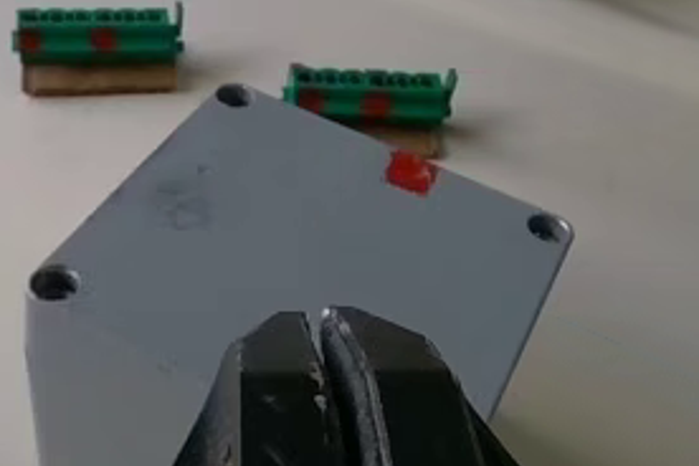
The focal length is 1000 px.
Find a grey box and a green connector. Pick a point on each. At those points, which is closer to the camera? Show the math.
Grey box: pixel (264, 208), depth: about 18.5 cm
Green connector: pixel (350, 94), depth: about 27.9 cm
Comparison: 18.5 < 27.9
Closer: grey box
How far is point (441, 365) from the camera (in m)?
0.078
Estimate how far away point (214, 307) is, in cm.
16.7
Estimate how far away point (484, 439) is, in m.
0.072
